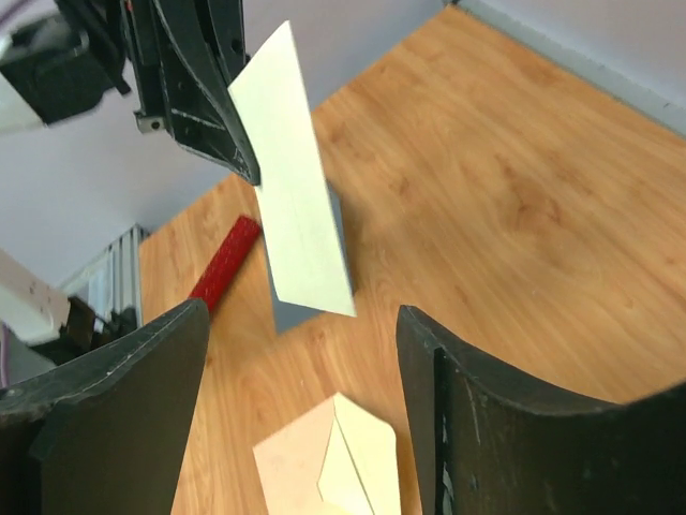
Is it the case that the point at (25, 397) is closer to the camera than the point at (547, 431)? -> No.
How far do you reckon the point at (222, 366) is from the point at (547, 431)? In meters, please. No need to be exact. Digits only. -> 0.60
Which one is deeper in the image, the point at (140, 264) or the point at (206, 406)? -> point at (140, 264)
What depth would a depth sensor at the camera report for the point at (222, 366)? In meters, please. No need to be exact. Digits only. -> 0.61
